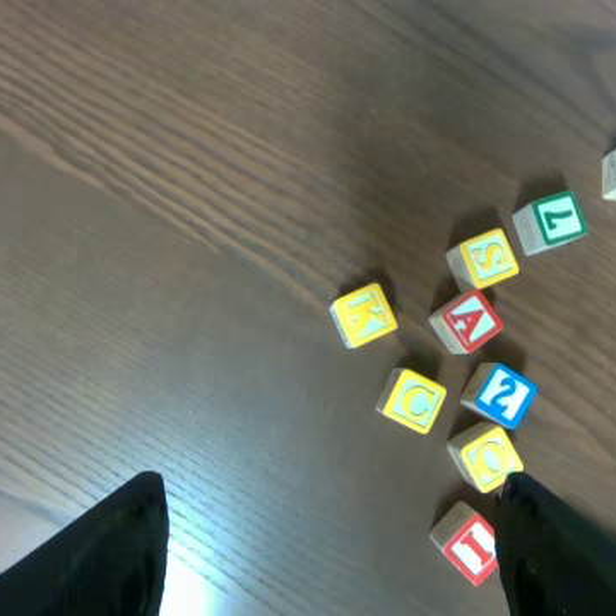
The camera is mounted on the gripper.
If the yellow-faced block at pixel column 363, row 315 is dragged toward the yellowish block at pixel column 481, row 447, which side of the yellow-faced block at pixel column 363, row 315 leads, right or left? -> right
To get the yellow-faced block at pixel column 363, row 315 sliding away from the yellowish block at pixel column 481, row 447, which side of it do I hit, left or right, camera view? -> right
